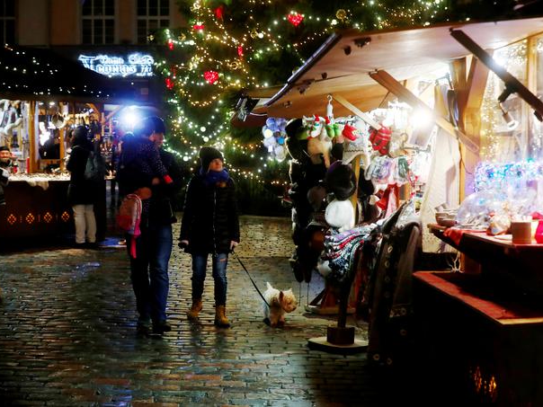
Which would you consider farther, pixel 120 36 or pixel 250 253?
pixel 120 36

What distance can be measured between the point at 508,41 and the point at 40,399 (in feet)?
14.7

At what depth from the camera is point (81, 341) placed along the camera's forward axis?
7554 mm

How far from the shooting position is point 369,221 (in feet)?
27.6

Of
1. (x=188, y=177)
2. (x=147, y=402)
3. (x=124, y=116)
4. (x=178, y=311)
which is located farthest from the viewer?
(x=124, y=116)

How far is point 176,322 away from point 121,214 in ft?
5.26

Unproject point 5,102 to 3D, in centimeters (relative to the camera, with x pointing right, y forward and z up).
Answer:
(-627, 1763, 238)

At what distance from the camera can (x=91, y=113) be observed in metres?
23.1

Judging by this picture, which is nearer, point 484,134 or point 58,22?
point 484,134

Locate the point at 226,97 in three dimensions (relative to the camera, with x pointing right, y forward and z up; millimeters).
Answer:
(-1115, 18282, 2608)

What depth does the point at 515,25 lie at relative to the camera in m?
4.76

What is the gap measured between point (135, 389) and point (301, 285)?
204 inches

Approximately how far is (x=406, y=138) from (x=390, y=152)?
0.21m

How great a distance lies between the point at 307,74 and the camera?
6.22 meters

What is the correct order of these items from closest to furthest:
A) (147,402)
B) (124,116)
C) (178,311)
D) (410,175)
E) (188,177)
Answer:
(147,402) → (410,175) → (178,311) → (188,177) → (124,116)

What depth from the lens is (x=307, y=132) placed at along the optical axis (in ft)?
29.2

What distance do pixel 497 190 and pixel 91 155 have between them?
10569 mm

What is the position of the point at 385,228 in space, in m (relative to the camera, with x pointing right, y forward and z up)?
(1.02, 6.67, -0.23)

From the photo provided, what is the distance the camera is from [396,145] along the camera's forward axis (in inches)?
289

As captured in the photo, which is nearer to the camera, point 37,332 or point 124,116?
point 37,332

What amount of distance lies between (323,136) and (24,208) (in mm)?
8385

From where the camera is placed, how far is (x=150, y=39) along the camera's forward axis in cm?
2418

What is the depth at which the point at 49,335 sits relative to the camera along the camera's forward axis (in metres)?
7.75
